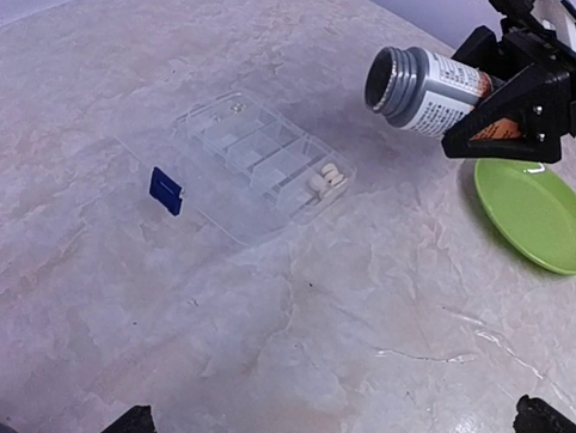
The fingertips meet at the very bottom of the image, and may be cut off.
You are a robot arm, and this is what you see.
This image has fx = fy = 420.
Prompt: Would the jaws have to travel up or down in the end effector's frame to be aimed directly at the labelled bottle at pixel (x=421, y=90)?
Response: Up.

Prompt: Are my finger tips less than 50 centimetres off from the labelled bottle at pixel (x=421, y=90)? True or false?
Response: True.

